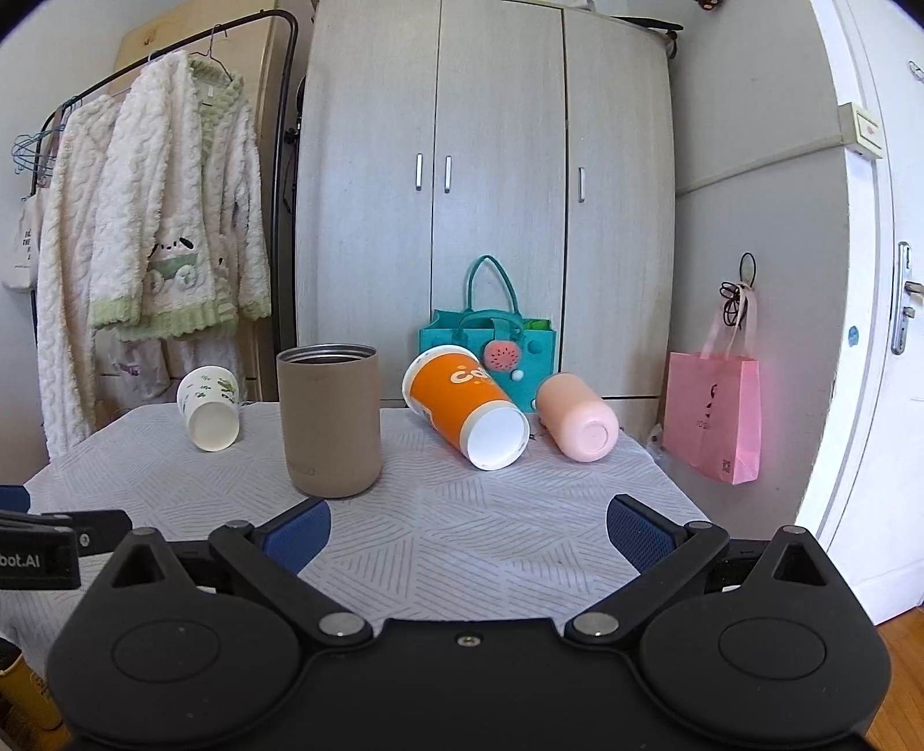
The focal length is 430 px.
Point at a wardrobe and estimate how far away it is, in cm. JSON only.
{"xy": [490, 202], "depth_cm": 101.1}
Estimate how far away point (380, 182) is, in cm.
96.3
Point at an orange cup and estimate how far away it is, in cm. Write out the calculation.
Location: (464, 404)
Opposite edges: (440, 435), (495, 381)
Size in the image = √((495 - 440)² + (435 - 381)²) = 77 px
True size ≈ 6.8 cm
Distance from the camera = focal length × true size / size in the image = 430 × 6.8 / 77 = 38.0 cm
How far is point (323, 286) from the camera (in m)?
1.020
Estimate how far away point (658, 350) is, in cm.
119.0
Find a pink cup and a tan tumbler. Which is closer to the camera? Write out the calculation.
Pink cup: at (577, 415), depth ≈ 36.2 cm
Tan tumbler: at (329, 419), depth ≈ 27.6 cm
Comparison: 27.6 < 36.2
Closer to the camera: tan tumbler
